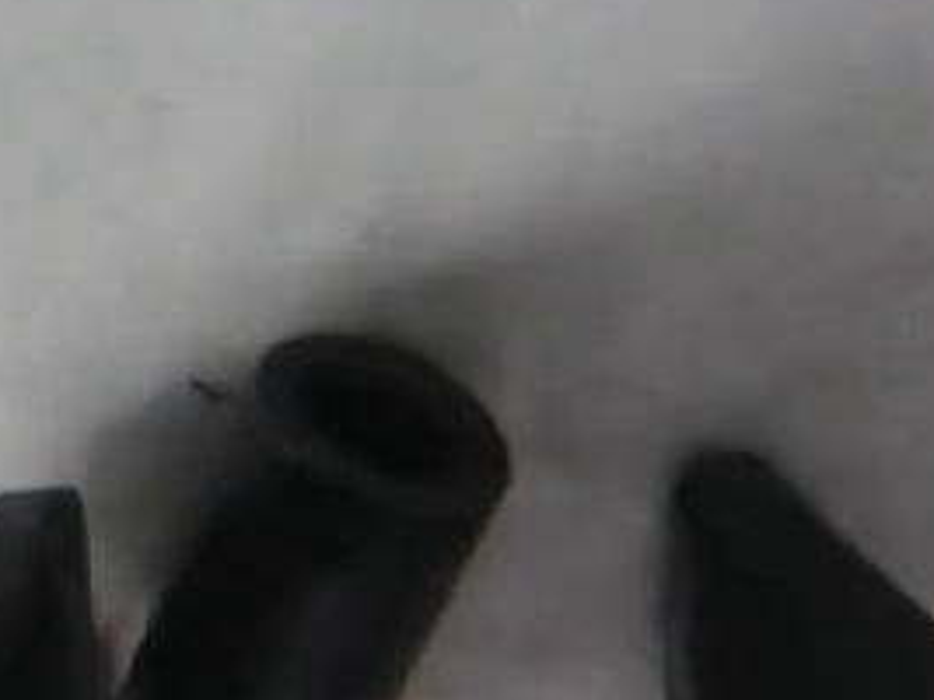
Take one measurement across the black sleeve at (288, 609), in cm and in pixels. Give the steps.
Real size: about 1.7 cm
Edge pixels: (184, 557), (413, 671)
Size in pixels = sqrt((413 - 184)^2 + (671 - 557)^2) = 256 px
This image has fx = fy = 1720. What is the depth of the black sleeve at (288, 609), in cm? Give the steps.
Depth = focal length * real size / size in pixels = 1720 * 1.7 / 256 = 11.4 cm
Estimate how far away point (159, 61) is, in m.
0.122
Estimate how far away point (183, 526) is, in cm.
13.2
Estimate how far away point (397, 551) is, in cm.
11.2
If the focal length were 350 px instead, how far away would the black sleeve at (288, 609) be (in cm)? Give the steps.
Depth = focal length * real size / size in pixels = 350 * 1.7 / 256 = 2.3 cm
